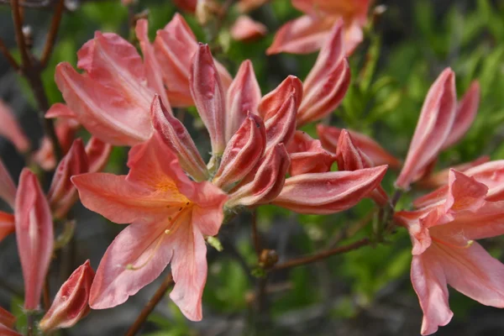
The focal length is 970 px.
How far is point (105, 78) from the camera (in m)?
0.285
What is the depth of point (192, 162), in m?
0.271
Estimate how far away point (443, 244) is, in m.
0.282
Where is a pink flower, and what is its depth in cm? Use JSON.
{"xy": [153, 227], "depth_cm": 27.1}
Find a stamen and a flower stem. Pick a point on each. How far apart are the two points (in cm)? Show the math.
Stamen: pixel (160, 240), depth ≈ 27.1 cm
Flower stem: pixel (321, 255), depth ≈ 30.1 cm
Gap in the image plane ≈ 4.8 cm
Depth gap = 30.1 - 27.1 = 3.0 cm
Total distance = sqrt(gap in the image plane^2 + depth gap^2) = sqrt(4.8^2 + 3.0^2) = 5.7 cm
